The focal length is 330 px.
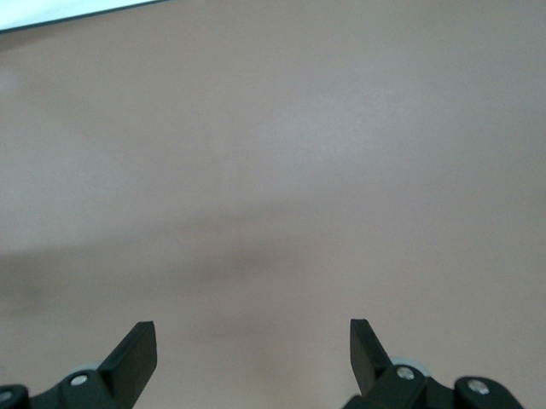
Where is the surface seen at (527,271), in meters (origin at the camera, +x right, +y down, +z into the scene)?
(0.499, 0.130, 0.647)

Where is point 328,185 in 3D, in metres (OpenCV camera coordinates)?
(0.105, -0.040, 0.650)

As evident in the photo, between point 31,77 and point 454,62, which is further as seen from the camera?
point 31,77

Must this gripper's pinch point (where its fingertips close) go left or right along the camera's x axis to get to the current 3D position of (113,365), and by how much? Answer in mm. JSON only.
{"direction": "left", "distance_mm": 46}

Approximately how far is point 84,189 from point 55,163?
81 millimetres

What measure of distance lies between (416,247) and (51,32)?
2.752 ft

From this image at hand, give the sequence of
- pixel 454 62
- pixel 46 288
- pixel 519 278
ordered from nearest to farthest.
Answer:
pixel 454 62 < pixel 519 278 < pixel 46 288

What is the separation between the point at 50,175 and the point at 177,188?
273 millimetres

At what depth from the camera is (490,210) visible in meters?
0.64

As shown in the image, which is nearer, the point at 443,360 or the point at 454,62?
the point at 454,62

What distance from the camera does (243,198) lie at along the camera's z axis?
0.67m

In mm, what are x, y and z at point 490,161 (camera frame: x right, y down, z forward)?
(410, -85, 625)

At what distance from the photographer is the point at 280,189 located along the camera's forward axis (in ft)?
2.16

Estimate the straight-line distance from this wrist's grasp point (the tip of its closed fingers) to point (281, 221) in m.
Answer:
0.50

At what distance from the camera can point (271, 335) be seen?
69.7 cm

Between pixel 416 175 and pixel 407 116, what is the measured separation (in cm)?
11.5

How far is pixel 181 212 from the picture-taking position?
2.219ft

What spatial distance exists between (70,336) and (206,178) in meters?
0.47

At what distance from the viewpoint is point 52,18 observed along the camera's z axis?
638mm

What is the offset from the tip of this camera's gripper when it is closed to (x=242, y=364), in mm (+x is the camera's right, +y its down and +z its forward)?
(-59, 283, 545)

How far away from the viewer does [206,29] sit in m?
0.63

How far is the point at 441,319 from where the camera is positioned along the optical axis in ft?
2.20

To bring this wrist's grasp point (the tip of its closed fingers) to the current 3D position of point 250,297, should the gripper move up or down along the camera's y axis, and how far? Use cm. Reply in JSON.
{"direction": "down", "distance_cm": 13.3}

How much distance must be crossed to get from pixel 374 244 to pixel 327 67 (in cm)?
35.5

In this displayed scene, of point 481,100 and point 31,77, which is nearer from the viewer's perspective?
point 481,100

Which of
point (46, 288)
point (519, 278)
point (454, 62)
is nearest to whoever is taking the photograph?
point (454, 62)

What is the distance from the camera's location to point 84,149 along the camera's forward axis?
67.2cm
